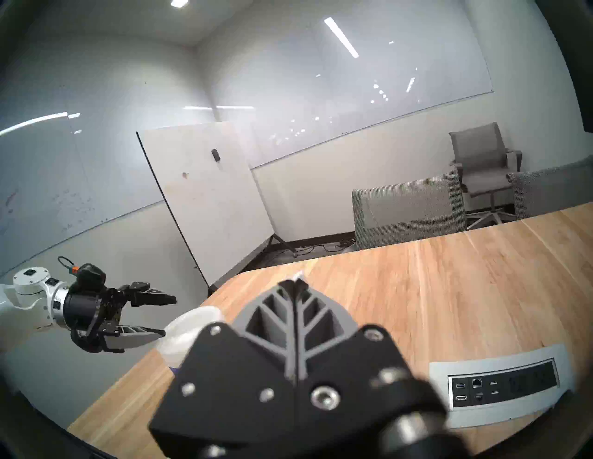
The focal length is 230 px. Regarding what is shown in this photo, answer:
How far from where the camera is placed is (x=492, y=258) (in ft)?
1.685

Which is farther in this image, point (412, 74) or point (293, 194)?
point (293, 194)

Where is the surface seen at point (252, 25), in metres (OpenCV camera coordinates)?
(-0.455, -2.238, 2.220)

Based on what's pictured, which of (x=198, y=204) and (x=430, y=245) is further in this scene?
(x=198, y=204)

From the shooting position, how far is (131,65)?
1838 millimetres

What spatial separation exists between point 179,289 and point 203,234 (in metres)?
0.565

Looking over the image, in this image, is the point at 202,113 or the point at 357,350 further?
the point at 202,113

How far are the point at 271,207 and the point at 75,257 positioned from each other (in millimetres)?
2118

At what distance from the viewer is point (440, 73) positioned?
5.710ft

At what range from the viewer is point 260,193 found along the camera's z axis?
2.981 meters

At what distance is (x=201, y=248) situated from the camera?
1984 mm

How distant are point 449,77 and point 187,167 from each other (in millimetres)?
2511

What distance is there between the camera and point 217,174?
2.290 meters

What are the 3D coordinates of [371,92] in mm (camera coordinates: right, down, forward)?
(757, -1270, 2049)

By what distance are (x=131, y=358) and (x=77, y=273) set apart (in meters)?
1.807

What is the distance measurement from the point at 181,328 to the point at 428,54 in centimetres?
259.1

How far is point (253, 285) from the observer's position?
0.856m

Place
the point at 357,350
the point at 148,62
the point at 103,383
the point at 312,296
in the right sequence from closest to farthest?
the point at 357,350 → the point at 312,296 → the point at 103,383 → the point at 148,62

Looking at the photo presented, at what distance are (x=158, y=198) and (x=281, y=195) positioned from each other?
4.623 feet

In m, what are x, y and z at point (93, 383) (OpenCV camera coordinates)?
(-1.423, 1.137, 1.197)

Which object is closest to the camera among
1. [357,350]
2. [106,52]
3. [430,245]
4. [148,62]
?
[357,350]

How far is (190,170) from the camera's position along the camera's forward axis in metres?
2.013

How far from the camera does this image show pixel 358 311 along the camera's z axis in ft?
1.751
